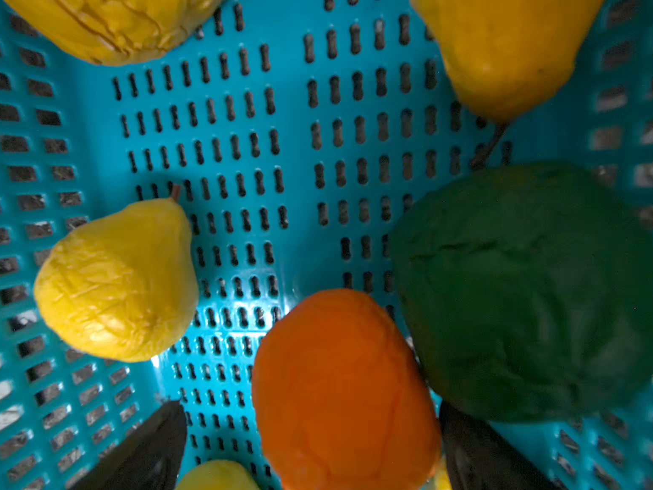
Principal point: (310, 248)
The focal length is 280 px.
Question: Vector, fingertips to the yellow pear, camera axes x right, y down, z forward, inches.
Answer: -2.6, -1.6, 0.1

